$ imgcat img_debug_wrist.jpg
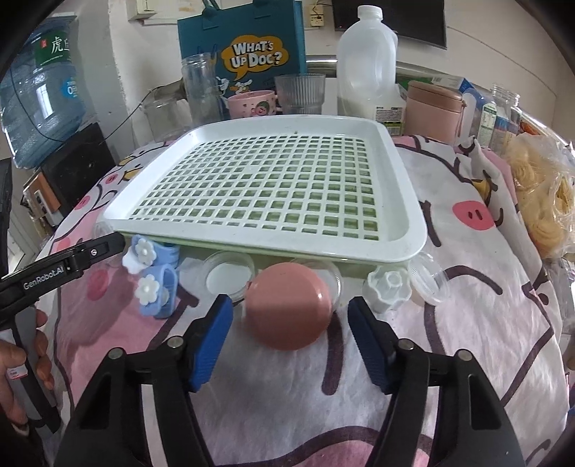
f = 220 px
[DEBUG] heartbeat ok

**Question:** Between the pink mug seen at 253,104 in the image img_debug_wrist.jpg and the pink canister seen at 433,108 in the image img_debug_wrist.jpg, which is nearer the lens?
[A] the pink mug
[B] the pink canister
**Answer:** [B] the pink canister

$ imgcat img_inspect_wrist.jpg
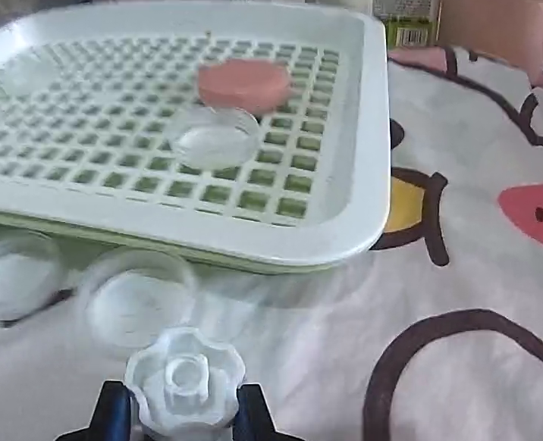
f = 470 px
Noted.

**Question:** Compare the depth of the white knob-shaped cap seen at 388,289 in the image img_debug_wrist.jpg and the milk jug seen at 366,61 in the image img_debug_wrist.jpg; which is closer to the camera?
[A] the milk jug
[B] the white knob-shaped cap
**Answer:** [B] the white knob-shaped cap

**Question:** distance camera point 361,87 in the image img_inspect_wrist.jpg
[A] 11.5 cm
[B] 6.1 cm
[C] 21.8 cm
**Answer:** [C] 21.8 cm

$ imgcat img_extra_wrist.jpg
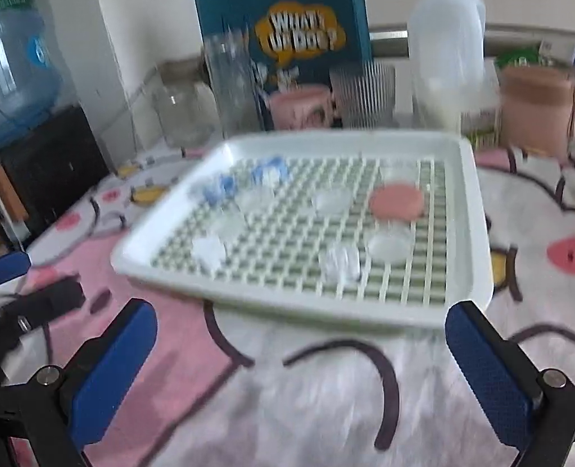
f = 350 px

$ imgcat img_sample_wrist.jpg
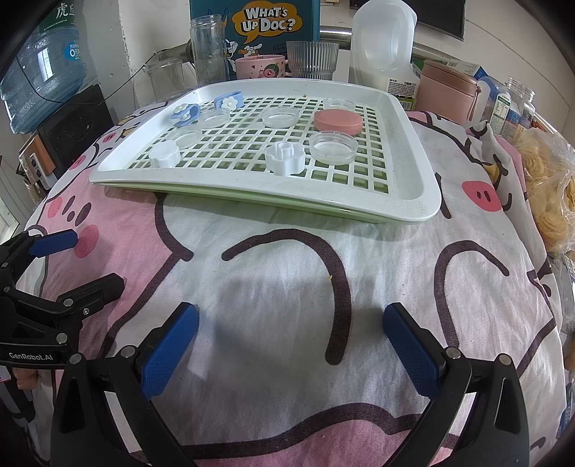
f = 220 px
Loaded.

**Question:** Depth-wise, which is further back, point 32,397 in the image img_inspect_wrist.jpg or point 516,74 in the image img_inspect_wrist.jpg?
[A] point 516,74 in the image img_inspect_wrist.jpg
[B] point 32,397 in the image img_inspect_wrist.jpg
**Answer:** [A] point 516,74 in the image img_inspect_wrist.jpg

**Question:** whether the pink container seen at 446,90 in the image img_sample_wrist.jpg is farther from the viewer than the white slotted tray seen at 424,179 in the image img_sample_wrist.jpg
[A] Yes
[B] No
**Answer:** [A] Yes

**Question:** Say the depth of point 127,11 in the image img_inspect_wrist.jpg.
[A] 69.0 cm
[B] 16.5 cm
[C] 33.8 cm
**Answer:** [C] 33.8 cm

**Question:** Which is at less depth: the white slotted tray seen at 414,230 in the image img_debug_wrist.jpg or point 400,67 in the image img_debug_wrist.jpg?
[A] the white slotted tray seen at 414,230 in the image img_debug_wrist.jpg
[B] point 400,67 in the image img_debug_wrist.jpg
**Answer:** [A] the white slotted tray seen at 414,230 in the image img_debug_wrist.jpg

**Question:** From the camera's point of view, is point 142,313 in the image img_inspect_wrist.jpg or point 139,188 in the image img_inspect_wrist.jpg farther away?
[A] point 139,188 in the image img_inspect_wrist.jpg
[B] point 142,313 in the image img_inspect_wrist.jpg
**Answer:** [A] point 139,188 in the image img_inspect_wrist.jpg

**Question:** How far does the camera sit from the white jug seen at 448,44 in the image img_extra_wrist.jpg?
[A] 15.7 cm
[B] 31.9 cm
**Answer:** [B] 31.9 cm

